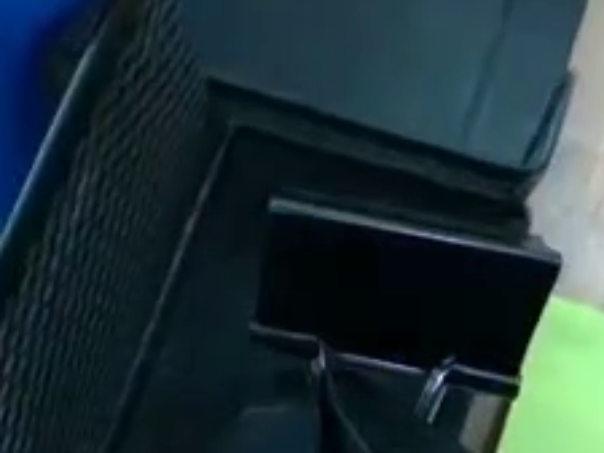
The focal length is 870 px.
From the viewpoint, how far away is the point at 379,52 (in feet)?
0.629

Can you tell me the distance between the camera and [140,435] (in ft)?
0.464

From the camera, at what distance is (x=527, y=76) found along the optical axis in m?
0.188

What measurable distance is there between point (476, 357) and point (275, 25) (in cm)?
11.4

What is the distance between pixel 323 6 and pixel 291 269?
0.357 ft

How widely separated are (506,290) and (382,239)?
16 millimetres

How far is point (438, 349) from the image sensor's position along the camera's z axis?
104 mm

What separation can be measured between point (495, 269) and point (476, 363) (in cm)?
1.2

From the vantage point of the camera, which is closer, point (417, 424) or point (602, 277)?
point (417, 424)

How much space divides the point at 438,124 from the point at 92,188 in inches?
3.77

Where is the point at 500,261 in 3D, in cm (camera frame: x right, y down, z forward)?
(2.3, 0.4, 10.0)

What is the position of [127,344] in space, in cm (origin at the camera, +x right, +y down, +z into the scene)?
(-2.8, 1.9, 13.7)

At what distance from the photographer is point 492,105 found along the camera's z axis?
0.186m

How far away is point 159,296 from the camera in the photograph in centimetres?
14.5

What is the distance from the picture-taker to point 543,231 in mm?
181

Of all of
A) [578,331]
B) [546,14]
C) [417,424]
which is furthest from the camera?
[546,14]

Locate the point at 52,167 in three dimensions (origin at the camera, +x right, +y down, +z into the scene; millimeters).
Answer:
(-28, -7, 97)

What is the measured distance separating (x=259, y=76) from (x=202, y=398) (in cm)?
8.0

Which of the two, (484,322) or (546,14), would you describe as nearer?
(484,322)

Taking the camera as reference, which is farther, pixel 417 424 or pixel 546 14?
pixel 546 14

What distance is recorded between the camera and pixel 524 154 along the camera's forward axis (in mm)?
179

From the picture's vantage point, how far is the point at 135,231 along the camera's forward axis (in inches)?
5.01

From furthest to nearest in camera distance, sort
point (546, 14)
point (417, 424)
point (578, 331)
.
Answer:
point (546, 14) > point (578, 331) > point (417, 424)
